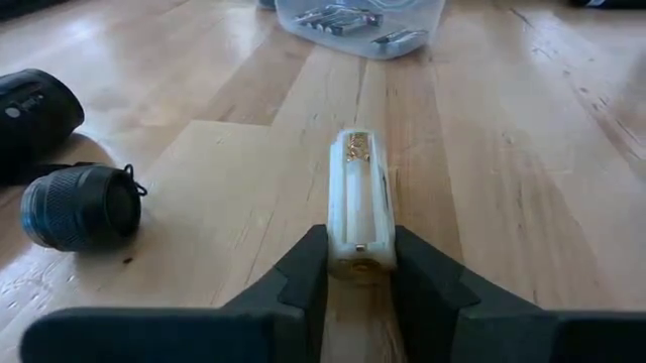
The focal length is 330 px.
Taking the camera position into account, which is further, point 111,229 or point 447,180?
point 447,180

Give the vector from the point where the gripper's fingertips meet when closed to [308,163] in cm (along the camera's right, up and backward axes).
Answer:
(-1.6, 2.6, -0.7)

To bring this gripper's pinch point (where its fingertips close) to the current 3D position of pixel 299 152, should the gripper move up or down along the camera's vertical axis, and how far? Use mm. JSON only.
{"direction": "up", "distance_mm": 31}

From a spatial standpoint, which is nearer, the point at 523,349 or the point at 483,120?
the point at 523,349

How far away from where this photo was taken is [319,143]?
125mm

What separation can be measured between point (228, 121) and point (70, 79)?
10.2cm

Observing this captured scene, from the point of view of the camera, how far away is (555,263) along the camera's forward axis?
90mm

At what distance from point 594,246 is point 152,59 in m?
0.218

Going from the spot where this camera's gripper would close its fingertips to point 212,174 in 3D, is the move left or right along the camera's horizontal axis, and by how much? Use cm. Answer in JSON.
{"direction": "left", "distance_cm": 4.9}

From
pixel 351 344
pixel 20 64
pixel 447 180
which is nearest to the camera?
pixel 351 344

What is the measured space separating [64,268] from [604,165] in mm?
178

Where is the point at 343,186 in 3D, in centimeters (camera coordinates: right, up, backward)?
(0.5, -0.1, -9.5)

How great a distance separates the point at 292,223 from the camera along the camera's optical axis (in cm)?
9.7

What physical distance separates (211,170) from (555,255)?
11.1cm

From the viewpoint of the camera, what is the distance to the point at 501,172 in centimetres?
11.6

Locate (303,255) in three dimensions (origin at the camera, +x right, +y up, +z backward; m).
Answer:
(-0.005, -0.017, -0.080)

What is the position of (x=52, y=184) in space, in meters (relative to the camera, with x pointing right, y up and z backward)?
(-0.071, 0.000, -0.084)

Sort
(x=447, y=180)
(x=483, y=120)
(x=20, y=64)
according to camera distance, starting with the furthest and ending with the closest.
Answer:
(x=20, y=64) > (x=483, y=120) > (x=447, y=180)

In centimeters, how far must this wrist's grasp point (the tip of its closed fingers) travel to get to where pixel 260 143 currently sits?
5.2

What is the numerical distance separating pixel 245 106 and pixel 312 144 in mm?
45

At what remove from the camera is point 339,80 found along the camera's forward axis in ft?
0.544

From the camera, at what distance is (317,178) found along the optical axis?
0.111m

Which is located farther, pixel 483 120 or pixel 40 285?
pixel 483 120

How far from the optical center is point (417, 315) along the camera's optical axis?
0.075 m

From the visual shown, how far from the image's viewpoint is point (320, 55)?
7.35 inches

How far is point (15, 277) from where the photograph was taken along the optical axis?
8.9 centimetres

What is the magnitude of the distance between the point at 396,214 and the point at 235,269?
5.1 centimetres
